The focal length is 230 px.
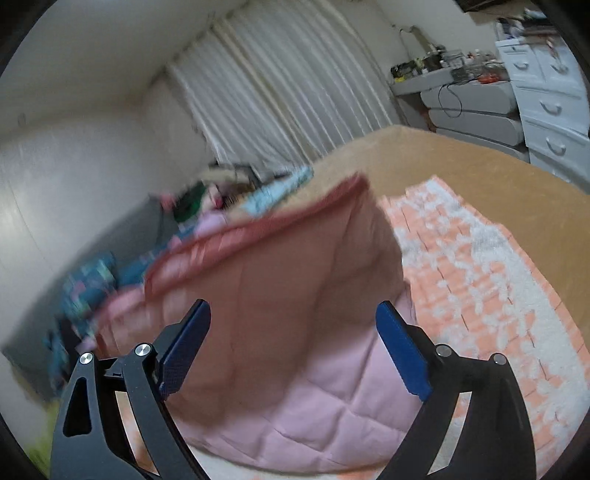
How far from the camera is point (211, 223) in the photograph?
4.980 ft

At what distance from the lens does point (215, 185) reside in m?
2.222

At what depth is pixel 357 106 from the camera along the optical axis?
7.222 ft

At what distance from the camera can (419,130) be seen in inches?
38.04

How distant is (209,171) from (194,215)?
25.73 inches

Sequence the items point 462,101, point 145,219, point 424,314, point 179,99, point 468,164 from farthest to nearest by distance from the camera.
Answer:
1. point 179,99
2. point 145,219
3. point 462,101
4. point 468,164
5. point 424,314

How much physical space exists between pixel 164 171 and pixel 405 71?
10.621ft

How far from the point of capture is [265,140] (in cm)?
250.6

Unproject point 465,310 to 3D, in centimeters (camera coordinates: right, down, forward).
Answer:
(23.6, 9.3, 23.4)

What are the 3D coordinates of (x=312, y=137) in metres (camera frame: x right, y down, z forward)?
(0.220, -1.247, 2.483)

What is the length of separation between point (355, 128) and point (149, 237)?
2482mm

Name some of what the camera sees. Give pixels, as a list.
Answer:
- jacket [295, 387]

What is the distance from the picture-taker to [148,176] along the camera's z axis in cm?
226.5

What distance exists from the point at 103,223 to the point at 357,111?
2.944 meters

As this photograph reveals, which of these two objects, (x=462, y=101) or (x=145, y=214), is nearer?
(x=462, y=101)

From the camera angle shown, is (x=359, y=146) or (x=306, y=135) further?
(x=306, y=135)

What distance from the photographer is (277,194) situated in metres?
1.198

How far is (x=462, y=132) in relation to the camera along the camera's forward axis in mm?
1213
